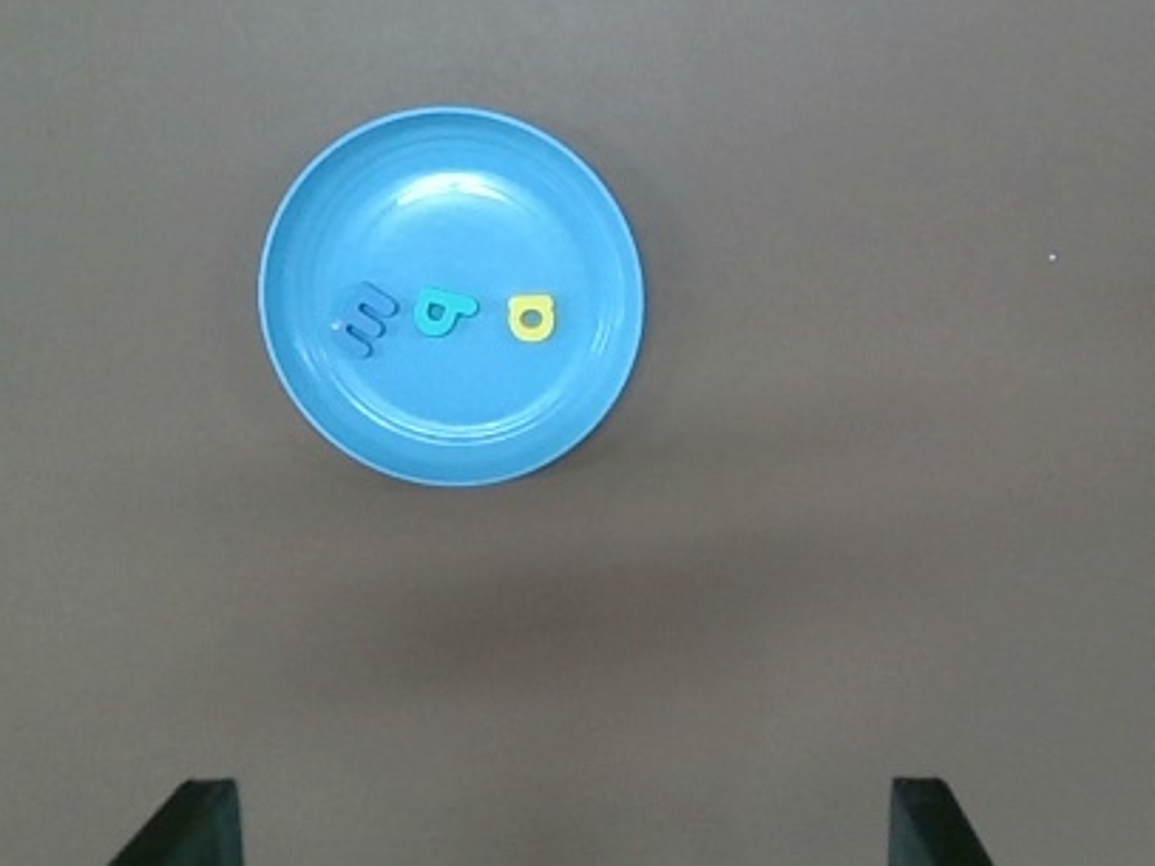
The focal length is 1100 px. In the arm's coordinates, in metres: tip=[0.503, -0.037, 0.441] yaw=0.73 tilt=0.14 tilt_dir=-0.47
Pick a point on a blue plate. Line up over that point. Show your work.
Blue plate: at (449, 276)
Going straight down, the gripper lands at: (576, 324)
Gap right in the image ≈ -0.067 m
Gap up in the image ≈ 0.026 m
Image right, in the arm's axes = (cos(yaw), sin(yaw)) = (cos(0.73), sin(0.73)) = (0.745, 0.667)
Image up, in the arm's axes = (-sin(yaw), cos(yaw)) = (-0.667, 0.745)
Move = gap right * image right + gap up * image up = -0.067 * (0.745, 0.667) + 0.026 * (-0.667, 0.745) = (-0.067, -0.025) m
Goal = tip + move = (0.503, -0.037) + (-0.067, -0.025) = (0.436, -0.062) m
Distance to move = sqrt((-0.067)^2 + (-0.025)^2) = 0.072 m
Lined up before moving (within 0.02 m)? 0.072 >= 0.02, so no
